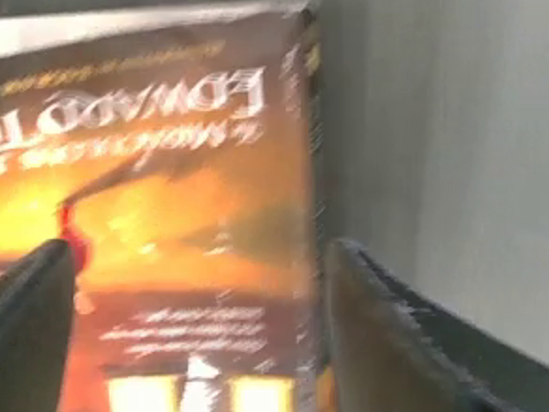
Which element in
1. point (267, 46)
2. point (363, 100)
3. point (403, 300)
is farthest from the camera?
point (363, 100)

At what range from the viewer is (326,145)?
0.232 metres

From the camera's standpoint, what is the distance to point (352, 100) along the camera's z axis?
22.7cm

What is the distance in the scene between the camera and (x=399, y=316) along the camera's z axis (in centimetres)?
10.4

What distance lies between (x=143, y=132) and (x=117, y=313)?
2.12 inches

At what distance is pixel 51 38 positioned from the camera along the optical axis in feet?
0.731

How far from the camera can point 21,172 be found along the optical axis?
0.604 feet

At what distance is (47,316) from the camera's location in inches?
4.68

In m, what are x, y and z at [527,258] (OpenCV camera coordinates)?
(0.073, 0.015, 0.220)

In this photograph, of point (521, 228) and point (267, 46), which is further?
point (521, 228)

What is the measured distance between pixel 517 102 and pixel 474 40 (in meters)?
0.021

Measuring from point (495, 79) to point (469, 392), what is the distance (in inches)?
5.96

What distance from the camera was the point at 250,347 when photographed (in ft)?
0.696

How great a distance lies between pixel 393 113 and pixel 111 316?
10.2 centimetres

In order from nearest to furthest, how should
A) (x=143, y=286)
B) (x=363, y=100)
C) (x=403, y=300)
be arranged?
1. (x=403, y=300)
2. (x=143, y=286)
3. (x=363, y=100)

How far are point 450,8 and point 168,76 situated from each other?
0.285 ft

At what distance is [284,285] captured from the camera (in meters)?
0.206

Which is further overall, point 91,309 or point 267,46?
point 91,309

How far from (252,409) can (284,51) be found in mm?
104

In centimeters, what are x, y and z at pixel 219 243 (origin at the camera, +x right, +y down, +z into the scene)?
(-1.5, 1.0, 20.1)

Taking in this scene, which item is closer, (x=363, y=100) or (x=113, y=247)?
(x=113, y=247)

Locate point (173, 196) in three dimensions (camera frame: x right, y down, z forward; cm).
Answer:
(-2.7, -0.3, 19.5)

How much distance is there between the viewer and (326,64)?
22.7 centimetres
